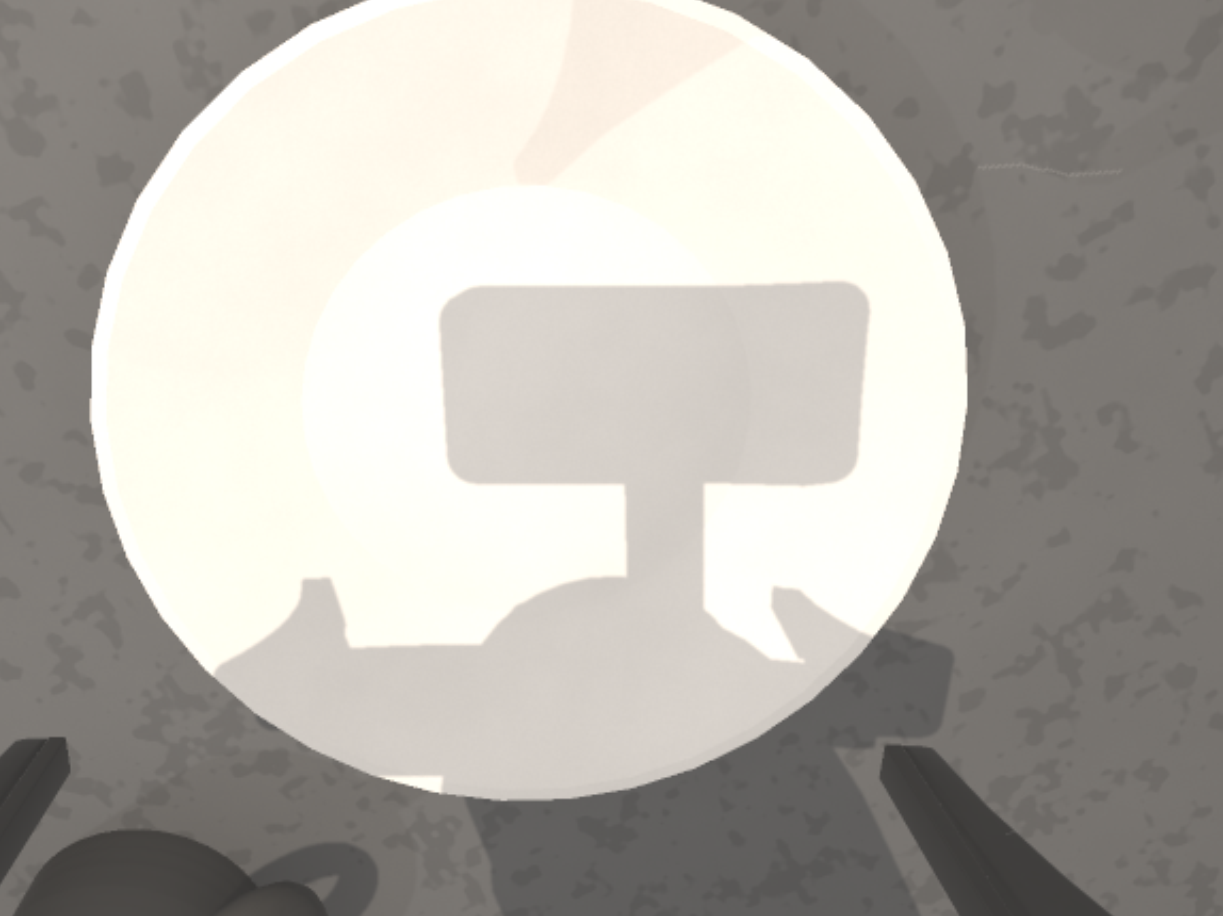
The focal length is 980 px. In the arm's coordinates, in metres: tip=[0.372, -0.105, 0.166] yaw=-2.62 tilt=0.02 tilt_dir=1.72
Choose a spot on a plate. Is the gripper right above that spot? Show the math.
Plate: at (529, 384)
Where the gripper would land: (486, 431)
Gap right in the image ≈ 0.010 m
Gap up in the image ≈ 0.011 m
Image right, in the arm's axes = (cos(yaw), sin(yaw)) = (cos(-2.62), sin(-2.62)) = (-0.867, -0.498)
Image up, in the arm's axes = (-sin(yaw), cos(yaw)) = (0.498, -0.867)
Move = gap right · image right + gap up · image up = 0.010 · (-0.867, -0.498) + 0.011 · (0.498, -0.867) = (-0.003, -0.015) m
Goal = tip + move = (0.372, -0.105) + (-0.003, -0.015) = (0.369, -0.120) m
Distance to move = √((-0.003)² + (-0.015)²) = 0.015 m
Lined up (within 0.02 m)? 0.015 < 0.02, so yes
